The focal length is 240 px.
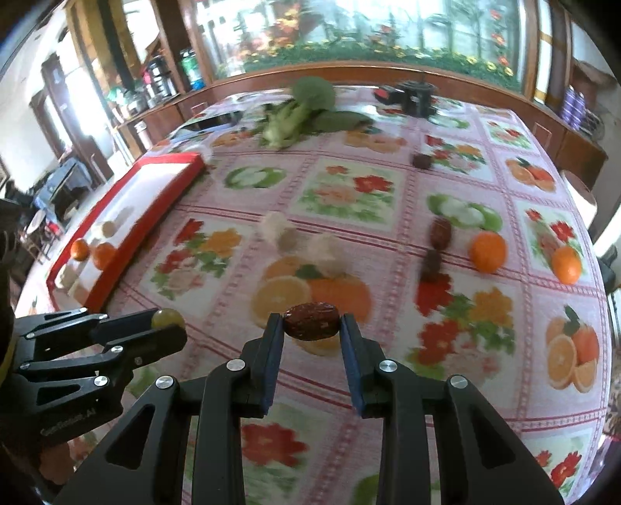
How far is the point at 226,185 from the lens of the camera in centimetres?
27.2

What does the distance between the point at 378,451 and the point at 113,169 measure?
4093mm

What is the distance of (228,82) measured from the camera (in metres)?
1.045

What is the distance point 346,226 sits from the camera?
0.670 feet

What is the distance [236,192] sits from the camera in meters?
0.259

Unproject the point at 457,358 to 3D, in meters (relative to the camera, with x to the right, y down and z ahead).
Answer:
(0.098, 0.065, 0.126)

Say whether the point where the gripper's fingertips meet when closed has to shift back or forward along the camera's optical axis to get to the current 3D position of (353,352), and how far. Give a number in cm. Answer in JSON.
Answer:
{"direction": "back", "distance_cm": 4.2}

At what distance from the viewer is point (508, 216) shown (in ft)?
0.594

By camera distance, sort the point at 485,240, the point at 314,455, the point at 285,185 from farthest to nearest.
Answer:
the point at 285,185, the point at 485,240, the point at 314,455

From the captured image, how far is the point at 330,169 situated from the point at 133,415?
26.9 cm

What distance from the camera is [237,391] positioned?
0.069m

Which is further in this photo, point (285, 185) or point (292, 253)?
point (285, 185)

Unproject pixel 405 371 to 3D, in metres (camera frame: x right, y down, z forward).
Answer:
(0.034, 0.040, 0.073)

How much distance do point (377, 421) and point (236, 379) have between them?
0.317ft

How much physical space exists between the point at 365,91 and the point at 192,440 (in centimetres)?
61.2

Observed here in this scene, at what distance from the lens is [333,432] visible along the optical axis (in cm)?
11.5

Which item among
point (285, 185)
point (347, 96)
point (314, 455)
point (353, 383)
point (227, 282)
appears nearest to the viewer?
point (353, 383)

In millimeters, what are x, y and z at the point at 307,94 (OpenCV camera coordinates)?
(-1, -268, 323)

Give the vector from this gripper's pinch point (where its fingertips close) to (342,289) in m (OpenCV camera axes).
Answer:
(0.023, -0.015, 0.041)

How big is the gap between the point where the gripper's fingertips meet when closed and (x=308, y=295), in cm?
4.4

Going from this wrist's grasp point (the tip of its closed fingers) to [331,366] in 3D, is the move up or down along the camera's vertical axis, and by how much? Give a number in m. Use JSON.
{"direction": "down", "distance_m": 0.031}

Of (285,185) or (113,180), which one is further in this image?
(113,180)

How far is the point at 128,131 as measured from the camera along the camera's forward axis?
1.386 meters

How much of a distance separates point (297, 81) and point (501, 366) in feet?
1.503

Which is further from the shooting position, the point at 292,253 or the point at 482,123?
the point at 482,123

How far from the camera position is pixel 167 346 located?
116 millimetres

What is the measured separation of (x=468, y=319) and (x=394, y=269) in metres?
0.069
